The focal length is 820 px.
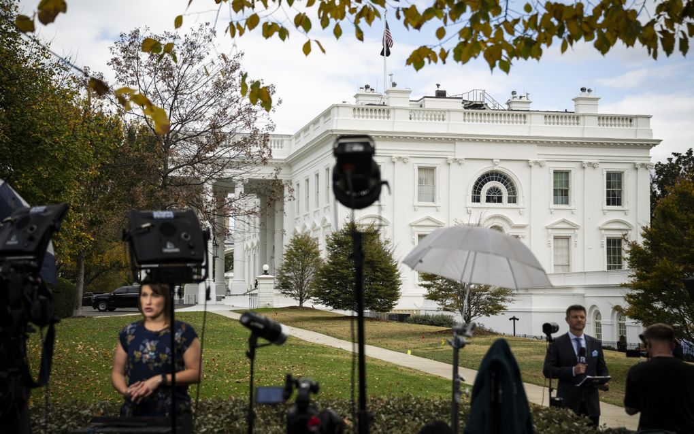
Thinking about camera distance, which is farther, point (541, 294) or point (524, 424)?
point (541, 294)

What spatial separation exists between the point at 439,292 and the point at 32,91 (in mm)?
16136

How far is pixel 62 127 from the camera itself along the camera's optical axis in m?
21.5

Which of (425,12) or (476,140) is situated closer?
(425,12)

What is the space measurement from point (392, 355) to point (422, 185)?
26994mm

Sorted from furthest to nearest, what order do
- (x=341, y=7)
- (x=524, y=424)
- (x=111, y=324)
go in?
(x=111, y=324), (x=341, y=7), (x=524, y=424)

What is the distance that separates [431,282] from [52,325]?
85.1 feet

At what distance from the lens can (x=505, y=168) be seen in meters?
47.7

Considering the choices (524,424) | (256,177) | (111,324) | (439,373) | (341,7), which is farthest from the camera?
(256,177)

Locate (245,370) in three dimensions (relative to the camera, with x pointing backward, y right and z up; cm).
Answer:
(-1585, -197, -297)

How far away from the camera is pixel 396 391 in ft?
44.9

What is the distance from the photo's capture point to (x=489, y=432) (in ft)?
18.2

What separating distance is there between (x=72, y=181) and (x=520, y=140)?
29.0 metres

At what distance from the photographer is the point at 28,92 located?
19734 mm

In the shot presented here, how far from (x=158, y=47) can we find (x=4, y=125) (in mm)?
11007

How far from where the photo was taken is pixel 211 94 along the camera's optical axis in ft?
87.9

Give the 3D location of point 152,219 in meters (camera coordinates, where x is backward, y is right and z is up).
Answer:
(-6.14, -1.46, -0.02)

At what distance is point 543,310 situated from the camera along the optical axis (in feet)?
127

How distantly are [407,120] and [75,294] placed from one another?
20.7 meters

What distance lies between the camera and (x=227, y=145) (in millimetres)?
27797

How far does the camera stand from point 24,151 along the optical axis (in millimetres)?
19406

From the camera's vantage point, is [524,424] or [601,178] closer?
[524,424]

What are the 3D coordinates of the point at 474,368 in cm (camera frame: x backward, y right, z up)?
(-1858, 290, -344)
